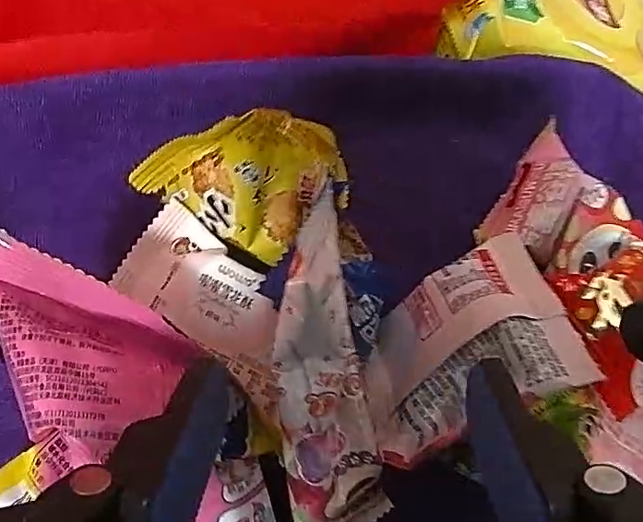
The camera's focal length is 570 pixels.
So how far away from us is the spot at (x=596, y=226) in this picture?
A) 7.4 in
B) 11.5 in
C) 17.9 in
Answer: A) 7.4 in
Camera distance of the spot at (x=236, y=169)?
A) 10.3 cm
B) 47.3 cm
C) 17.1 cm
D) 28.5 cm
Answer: C) 17.1 cm
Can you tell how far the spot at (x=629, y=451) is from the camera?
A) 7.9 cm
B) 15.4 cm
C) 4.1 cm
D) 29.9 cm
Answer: B) 15.4 cm
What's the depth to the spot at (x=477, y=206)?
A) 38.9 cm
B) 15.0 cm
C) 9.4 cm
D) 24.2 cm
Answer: D) 24.2 cm
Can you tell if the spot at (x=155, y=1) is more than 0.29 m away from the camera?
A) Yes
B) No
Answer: B) No
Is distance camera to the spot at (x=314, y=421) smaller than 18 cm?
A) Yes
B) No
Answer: A) Yes
